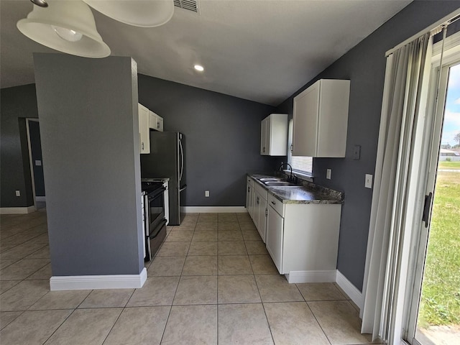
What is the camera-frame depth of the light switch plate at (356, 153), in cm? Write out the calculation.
Opposite edges: (357, 144), (356, 160)
True span across the view ≈ 14.3 cm
Span in the image = √((357 − 356)² + (160 − 144)²) = 16 px
Focal length ≈ 210 px
Distance = focal length × true span / span in the image = 210 × 14.3 / 16 = 187.7 cm
